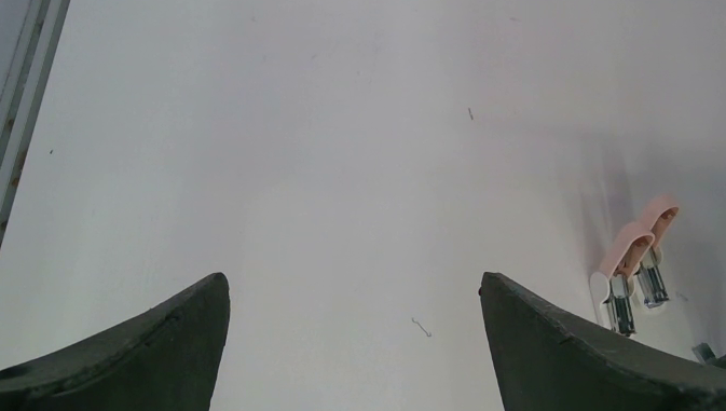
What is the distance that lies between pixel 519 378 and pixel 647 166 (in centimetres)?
43.8

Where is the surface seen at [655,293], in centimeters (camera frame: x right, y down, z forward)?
(26.1, 7.9, 40.9)

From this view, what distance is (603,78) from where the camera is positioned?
495mm

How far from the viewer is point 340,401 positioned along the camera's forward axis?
365 millimetres

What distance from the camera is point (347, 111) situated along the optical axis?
1.473ft

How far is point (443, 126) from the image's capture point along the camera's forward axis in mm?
455

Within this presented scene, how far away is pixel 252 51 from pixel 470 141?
22.9cm

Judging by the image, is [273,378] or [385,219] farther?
[385,219]

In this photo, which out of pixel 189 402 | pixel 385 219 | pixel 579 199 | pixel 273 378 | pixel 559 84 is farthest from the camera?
pixel 559 84

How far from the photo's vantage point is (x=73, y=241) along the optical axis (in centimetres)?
38.2

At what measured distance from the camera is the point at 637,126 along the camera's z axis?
1.575 ft

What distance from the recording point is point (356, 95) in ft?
1.50

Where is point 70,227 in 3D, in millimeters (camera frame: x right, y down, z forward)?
(-245, 18, 386)

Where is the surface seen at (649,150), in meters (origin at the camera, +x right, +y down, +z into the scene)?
(0.291, -0.056, 0.472)

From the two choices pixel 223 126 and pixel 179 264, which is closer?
pixel 179 264

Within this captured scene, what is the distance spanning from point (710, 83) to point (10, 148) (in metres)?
0.70

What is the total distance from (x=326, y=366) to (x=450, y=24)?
1.194ft

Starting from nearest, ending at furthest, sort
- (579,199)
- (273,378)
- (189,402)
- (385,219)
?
(189,402) < (273,378) < (385,219) < (579,199)

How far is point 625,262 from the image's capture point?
0.39 meters

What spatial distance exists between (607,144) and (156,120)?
436mm

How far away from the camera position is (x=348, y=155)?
43.5cm

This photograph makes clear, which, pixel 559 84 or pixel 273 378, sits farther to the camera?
pixel 559 84

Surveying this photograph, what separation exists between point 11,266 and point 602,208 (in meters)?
0.52
